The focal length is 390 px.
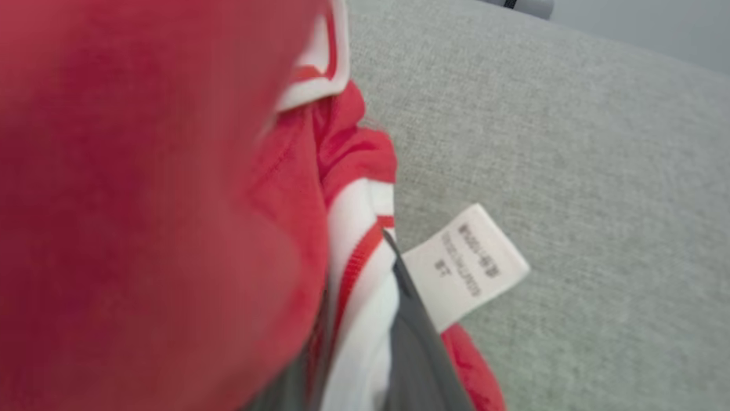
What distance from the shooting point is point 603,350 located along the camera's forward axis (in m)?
0.092

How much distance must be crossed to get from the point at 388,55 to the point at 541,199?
8.1 cm

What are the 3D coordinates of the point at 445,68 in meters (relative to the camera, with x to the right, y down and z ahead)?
(0.031, -0.053, 0.151)

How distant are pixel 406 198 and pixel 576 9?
1.403 ft

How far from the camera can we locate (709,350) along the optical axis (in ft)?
0.310

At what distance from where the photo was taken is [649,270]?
106mm

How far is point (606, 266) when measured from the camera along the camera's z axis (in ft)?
0.345

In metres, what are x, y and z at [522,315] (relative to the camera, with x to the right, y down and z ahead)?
(0.038, 0.027, 0.095)

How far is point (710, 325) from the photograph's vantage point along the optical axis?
98 millimetres

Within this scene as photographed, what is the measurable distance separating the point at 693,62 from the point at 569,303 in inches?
18.27

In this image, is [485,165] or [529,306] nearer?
[529,306]

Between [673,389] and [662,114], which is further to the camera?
[662,114]

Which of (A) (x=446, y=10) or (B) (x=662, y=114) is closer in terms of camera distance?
(B) (x=662, y=114)

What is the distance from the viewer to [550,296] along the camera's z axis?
0.322ft

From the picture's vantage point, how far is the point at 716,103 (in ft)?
0.527

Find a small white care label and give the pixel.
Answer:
[465, 263]

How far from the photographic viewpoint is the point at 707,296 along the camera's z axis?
10.3cm

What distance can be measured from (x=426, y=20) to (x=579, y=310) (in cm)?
13.7
